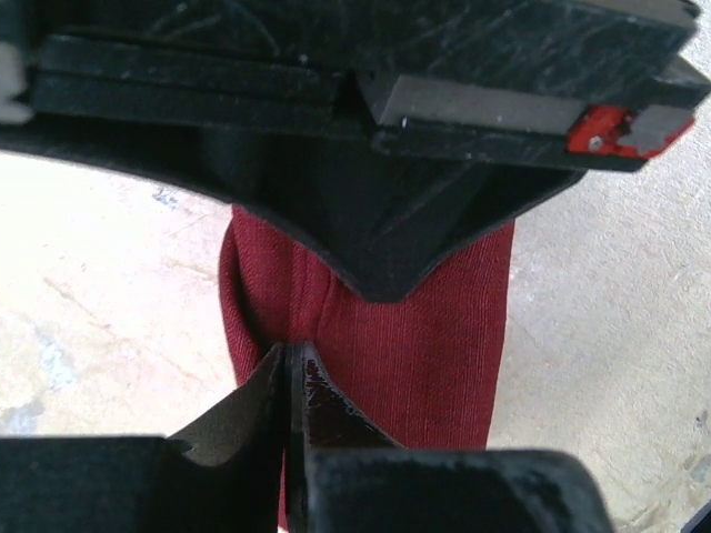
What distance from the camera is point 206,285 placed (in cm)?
16.7

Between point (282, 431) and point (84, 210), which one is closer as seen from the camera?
point (282, 431)

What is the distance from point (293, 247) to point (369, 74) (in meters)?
0.093

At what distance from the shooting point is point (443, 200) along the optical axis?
0.107 m

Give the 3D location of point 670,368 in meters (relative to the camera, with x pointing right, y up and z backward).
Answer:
(0.107, -0.035, -0.169)

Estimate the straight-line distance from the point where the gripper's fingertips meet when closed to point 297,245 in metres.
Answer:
0.033

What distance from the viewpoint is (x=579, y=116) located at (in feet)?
0.215

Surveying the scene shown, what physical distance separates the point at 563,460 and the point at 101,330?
18.0cm

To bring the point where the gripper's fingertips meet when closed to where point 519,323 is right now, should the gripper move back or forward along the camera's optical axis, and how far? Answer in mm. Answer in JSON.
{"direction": "forward", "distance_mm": 20}

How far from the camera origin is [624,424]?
177 mm

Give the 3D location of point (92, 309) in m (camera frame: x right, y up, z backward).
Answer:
(-0.099, -0.016, -0.172)

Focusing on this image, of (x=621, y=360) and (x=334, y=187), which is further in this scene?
(x=621, y=360)

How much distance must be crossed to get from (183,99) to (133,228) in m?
0.120

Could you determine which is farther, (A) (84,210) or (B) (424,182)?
(A) (84,210)

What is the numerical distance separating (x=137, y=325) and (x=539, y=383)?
148mm

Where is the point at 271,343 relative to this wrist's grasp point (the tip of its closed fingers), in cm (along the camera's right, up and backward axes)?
(-0.8, 0.1, -0.6)

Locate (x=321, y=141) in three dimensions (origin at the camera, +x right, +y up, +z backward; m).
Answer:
(-0.006, 0.022, -0.085)

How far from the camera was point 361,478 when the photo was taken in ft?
0.104

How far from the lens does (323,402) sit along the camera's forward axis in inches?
3.72

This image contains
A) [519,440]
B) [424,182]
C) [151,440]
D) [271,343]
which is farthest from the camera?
[519,440]

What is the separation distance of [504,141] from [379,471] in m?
0.048

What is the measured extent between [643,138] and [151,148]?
69mm

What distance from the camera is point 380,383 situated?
15.6cm

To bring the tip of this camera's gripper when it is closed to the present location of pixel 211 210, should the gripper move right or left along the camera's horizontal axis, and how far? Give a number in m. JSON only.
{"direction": "left", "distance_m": 0.030}

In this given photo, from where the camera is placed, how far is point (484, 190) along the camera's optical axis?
10.6 cm

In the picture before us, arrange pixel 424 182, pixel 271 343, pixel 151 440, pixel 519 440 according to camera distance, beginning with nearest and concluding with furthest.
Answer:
pixel 151 440
pixel 424 182
pixel 271 343
pixel 519 440

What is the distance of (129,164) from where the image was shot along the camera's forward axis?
64 millimetres
